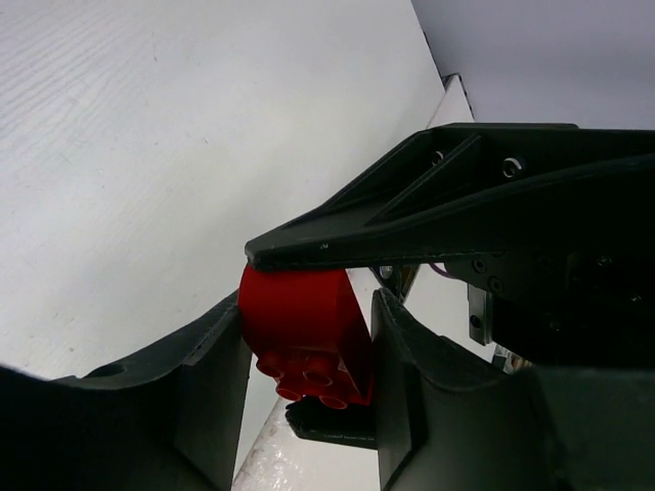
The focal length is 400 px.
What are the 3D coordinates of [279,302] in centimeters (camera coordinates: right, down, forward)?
(-1.3, 1.5, 11.7)

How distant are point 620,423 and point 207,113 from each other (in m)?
0.343

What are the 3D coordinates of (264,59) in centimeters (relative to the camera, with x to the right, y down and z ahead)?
(-5.4, -17.8, 36.8)

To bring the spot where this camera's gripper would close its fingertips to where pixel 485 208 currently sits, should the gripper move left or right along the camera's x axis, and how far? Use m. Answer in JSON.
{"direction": "right", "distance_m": 0.047}

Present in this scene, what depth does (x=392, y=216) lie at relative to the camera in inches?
4.92

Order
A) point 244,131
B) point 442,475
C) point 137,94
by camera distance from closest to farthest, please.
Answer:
point 442,475, point 137,94, point 244,131

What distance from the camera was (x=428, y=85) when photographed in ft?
1.948

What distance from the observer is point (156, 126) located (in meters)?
0.296

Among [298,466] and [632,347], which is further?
[298,466]

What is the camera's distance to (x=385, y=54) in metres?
0.510

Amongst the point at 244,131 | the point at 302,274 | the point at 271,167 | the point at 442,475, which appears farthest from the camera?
the point at 271,167

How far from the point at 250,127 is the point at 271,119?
0.028 meters

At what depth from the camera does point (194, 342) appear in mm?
93

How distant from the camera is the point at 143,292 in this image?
0.294 meters

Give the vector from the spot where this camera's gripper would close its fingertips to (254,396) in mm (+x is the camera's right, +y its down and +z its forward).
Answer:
(-59, 119, 225)

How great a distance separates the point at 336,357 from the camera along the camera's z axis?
11.9 centimetres

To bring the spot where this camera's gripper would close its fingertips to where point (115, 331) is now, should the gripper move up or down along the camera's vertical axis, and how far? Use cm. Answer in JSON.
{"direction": "down", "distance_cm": 3.9}

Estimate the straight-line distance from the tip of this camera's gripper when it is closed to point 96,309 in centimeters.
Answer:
19.3

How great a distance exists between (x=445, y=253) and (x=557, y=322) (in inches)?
2.13

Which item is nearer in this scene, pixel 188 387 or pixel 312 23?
pixel 188 387

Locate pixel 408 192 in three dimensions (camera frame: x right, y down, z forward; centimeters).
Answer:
(2.8, -1.9, 13.0)

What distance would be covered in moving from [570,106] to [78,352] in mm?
724

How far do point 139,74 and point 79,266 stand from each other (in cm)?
14.3

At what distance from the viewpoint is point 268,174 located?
377 mm

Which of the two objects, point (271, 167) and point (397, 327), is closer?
point (397, 327)

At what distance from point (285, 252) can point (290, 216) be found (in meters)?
0.284

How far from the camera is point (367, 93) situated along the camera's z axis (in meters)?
0.486
